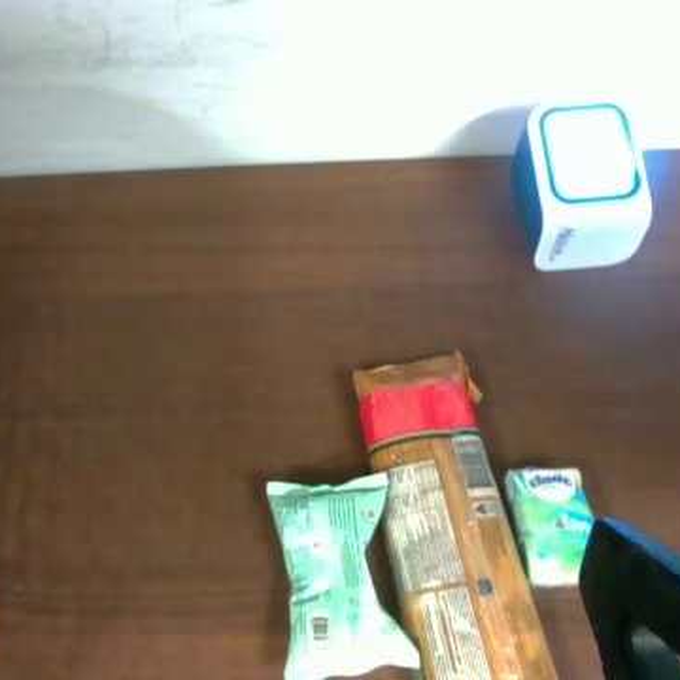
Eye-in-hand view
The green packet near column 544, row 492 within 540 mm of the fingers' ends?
yep
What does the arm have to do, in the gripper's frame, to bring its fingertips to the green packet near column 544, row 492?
177 mm right, 205 mm down, 261 mm forward
